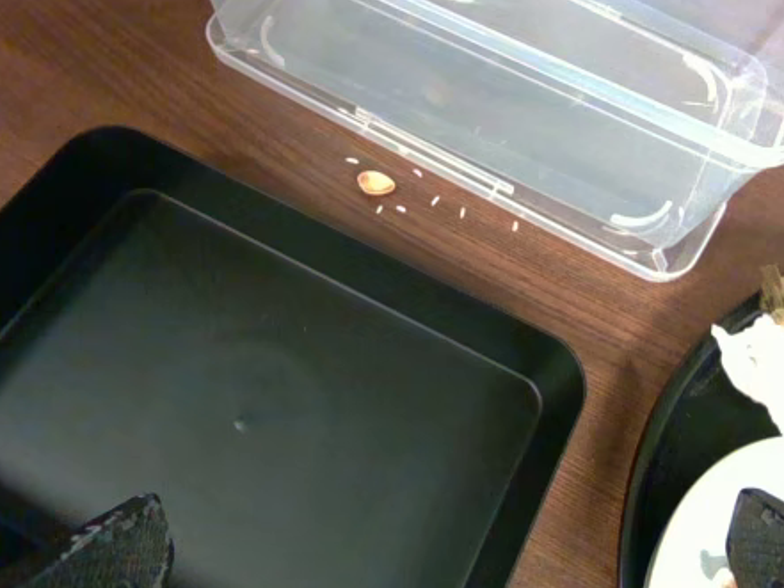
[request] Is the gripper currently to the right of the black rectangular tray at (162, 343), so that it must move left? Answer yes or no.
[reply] yes
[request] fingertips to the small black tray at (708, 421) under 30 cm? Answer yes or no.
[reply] yes
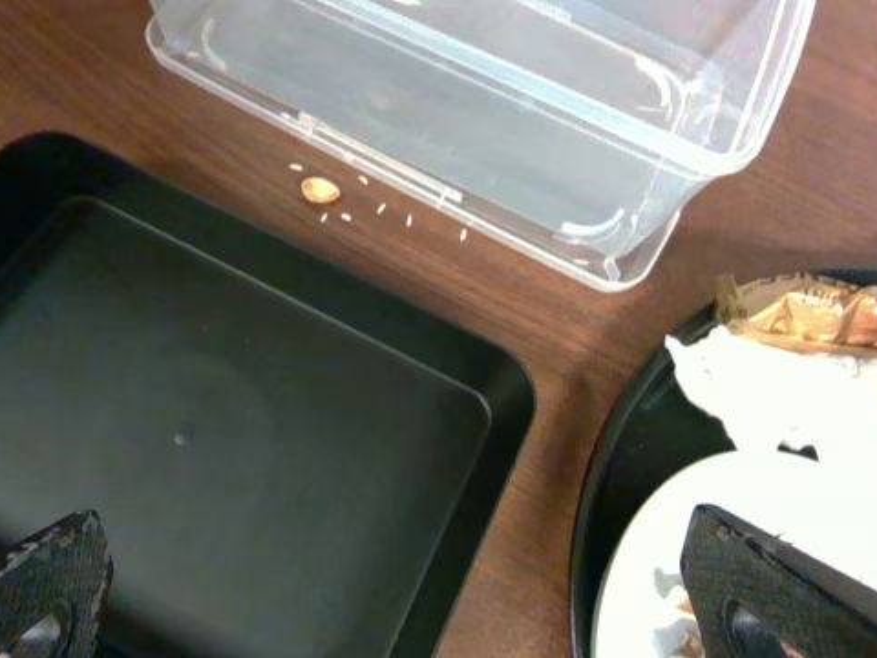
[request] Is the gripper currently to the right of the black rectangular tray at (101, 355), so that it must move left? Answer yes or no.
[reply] yes
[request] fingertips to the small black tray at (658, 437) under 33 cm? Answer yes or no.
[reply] yes
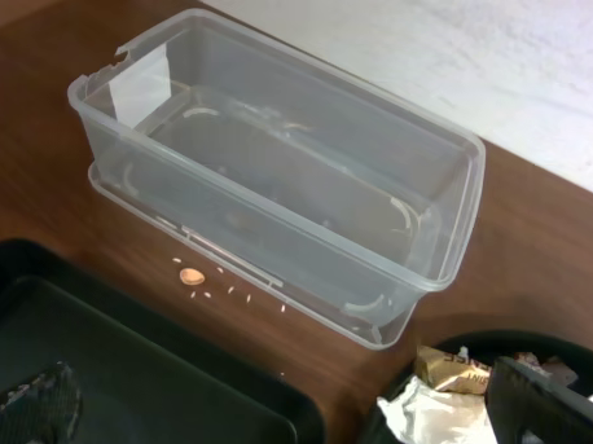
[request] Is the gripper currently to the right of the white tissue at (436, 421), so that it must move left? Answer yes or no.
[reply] no
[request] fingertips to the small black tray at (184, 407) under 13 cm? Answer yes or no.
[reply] no
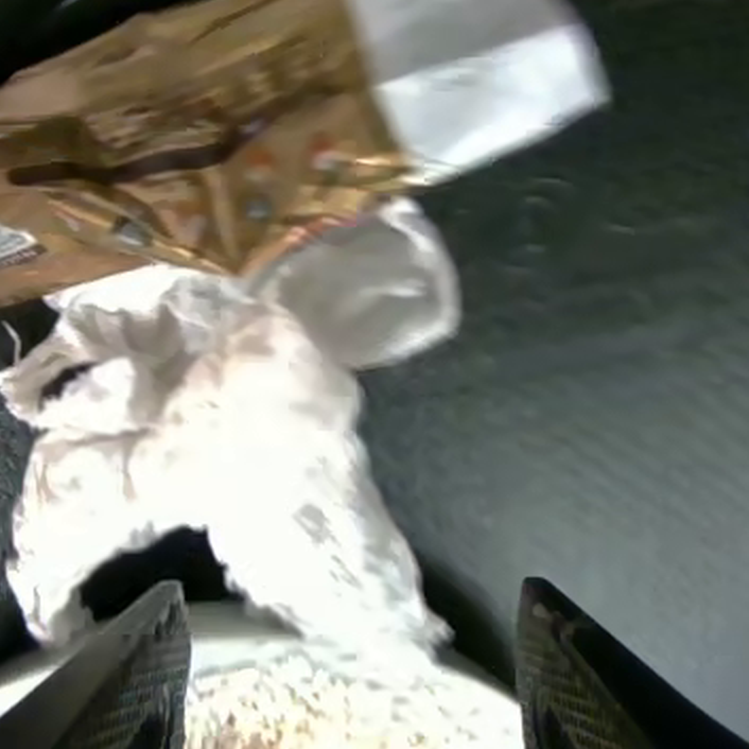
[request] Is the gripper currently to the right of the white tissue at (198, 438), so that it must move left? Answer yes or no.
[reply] yes
